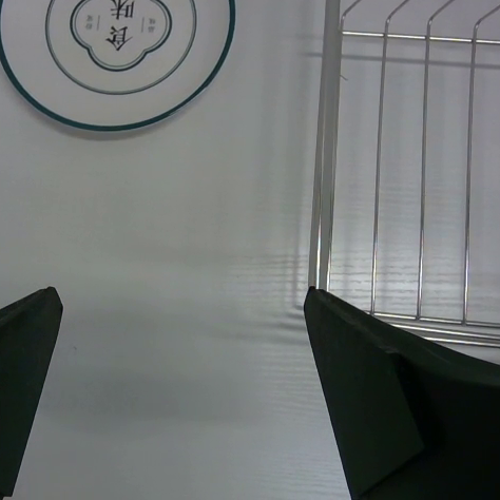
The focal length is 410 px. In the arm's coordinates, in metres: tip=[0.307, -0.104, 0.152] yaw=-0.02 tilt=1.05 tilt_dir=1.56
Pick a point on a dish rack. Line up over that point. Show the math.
Dish rack: at (421, 230)
Spot straight below the gripper: (192, 309)
Error right in the image: about 0.164 m
Error up in the image: about 0.052 m
Image right, in the arm's axes = (cos(yaw), sin(yaw)) = (cos(-0.02), sin(-0.02)) = (1.000, -0.020)
Image up, in the arm's axes = (-sin(yaw), cos(yaw)) = (0.020, 1.000)
Move = error right * image right + error up * image up = 0.164 * (1.000, -0.020) + 0.052 * (0.020, 1.000) = (0.165, 0.049) m
New position = tip + move = (0.307, -0.104) + (0.165, 0.049) = (0.472, -0.055) m
Distance to move = sqrt(0.165^2 + 0.049^2) = 0.172 m
Already lined up (within 0.02 m)? 0.172 >= 0.02, so no
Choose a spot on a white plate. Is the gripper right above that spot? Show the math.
White plate: at (102, 61)
Spot straight below the gripper: (192, 309)
Error right in the image: about -0.066 m
Error up in the image: about 0.188 m
Image right, in the arm's axes = (cos(yaw), sin(yaw)) = (cos(-0.02), sin(-0.02)) = (1.000, -0.020)
Image up, in the arm's axes = (-sin(yaw), cos(yaw)) = (0.020, 1.000)
Move = error right * image right + error up * image up = -0.066 * (1.000, -0.020) + 0.188 * (0.020, 1.000) = (-0.062, 0.189) m
New position = tip + move = (0.307, -0.104) + (-0.062, 0.189) = (0.245, 0.085) m
Distance to move = sqrt((-0.062)^2 + 0.189^2) = 0.199 m
Lined up (within 0.02 m)? 0.199 >= 0.02, so no
